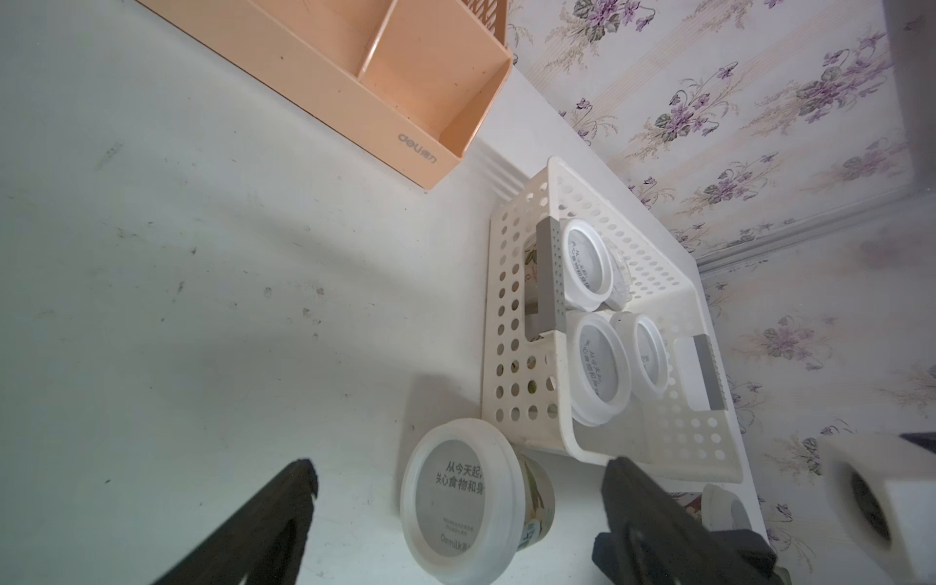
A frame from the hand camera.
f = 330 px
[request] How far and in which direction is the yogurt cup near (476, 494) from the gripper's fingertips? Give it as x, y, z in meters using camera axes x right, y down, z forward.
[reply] (0.006, 0.040, 0.058)
